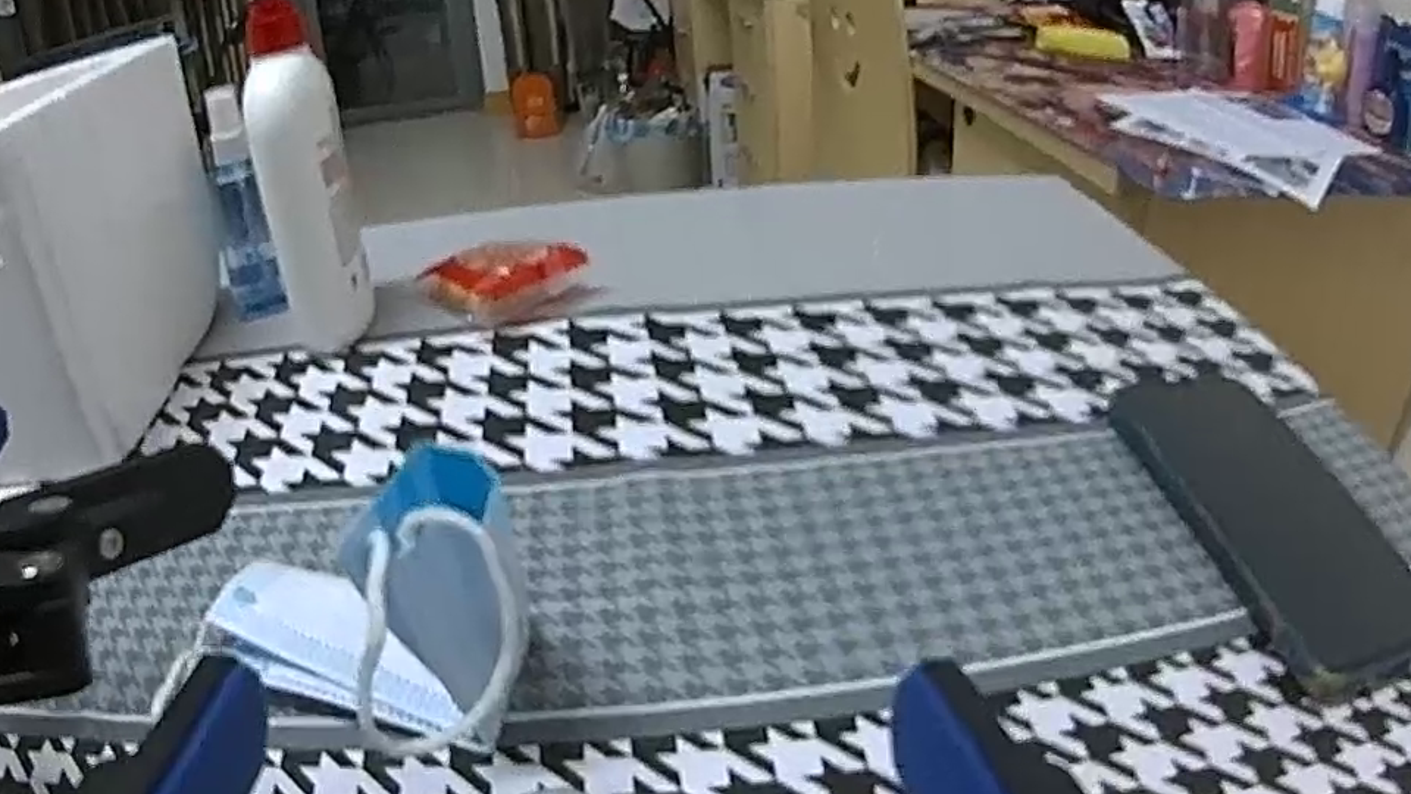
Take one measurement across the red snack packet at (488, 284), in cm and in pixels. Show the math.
Actual size ≈ 8.4 cm
Opposite edges: (428, 296), (587, 265)
Apparent size = √((587 − 428)² + (296 − 265)²) = 162 px
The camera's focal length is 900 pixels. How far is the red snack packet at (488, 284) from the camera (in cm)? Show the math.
Depth = focal length × actual size / apparent size = 900 × 8.4 / 162 = 46.7 cm
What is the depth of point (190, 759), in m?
0.090
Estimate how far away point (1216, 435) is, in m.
0.281
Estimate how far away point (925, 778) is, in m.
0.102
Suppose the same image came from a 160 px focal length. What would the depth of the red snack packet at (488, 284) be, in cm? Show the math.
Depth = focal length × actual size / apparent size = 160 × 8.4 / 162 = 8.3 cm
